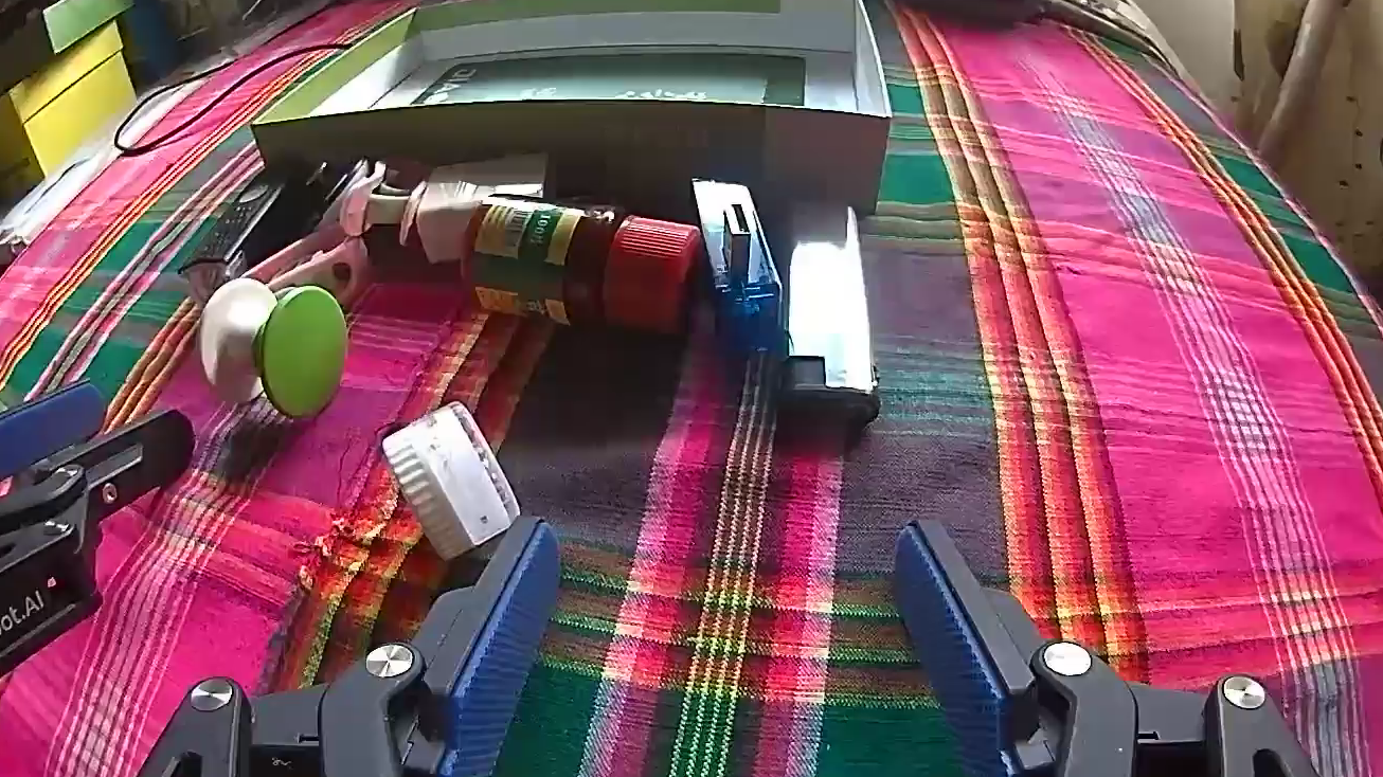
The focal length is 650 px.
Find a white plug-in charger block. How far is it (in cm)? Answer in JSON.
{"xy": [451, 480], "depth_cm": 10.9}
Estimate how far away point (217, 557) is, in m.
0.115
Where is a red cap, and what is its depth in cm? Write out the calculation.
Position in the image: (651, 255)
Edges: (637, 327), (659, 220)
Apparent span = sqrt((659 - 637)**2 + (327 - 220)**2) = 109 px
Actual span ~ 2.6 cm
Depth = focal length * actual span / apparent span = 650 * 2.6 / 109 = 15.5 cm
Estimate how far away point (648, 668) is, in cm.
10.7
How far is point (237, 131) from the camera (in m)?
0.287
